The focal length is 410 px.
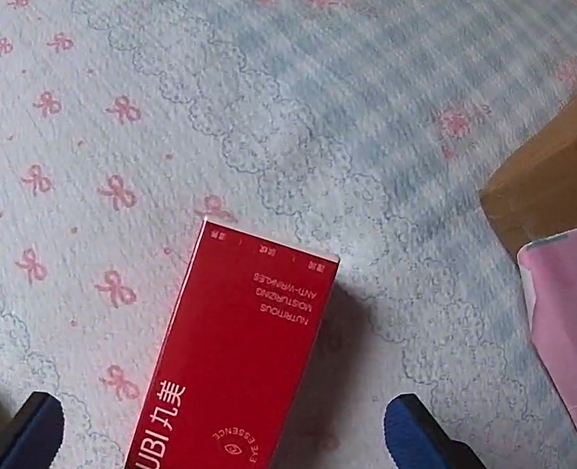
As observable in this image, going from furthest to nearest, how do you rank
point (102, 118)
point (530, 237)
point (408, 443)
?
point (102, 118)
point (530, 237)
point (408, 443)

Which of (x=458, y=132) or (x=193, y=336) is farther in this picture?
(x=458, y=132)

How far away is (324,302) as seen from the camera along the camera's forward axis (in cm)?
11.4

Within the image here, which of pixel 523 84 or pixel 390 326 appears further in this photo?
pixel 523 84

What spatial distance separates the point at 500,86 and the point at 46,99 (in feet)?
0.70

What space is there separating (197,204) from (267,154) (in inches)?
1.31

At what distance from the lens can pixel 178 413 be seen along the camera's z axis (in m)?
0.10

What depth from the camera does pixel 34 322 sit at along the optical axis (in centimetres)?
14.1

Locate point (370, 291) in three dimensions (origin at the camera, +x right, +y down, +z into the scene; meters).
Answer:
(0.031, 0.020, 0.150)

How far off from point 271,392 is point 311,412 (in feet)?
0.14

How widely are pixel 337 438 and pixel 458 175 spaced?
116 millimetres

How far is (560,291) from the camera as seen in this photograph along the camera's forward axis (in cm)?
12.5

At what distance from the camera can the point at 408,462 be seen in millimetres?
94

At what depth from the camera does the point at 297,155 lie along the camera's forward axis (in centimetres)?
15.7

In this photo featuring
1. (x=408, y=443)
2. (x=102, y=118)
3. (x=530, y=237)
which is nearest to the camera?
(x=408, y=443)

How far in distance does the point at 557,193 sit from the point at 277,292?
0.308ft

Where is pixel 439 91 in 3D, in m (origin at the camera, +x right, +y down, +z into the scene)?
(0.069, -0.065, 0.166)

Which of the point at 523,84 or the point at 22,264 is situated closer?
the point at 22,264

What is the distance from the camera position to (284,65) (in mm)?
165

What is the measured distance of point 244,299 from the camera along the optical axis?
0.11m

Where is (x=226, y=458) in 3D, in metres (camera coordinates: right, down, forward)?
(-0.016, 0.064, 0.103)

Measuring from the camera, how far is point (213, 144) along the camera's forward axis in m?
0.16

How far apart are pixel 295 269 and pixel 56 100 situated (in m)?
0.14
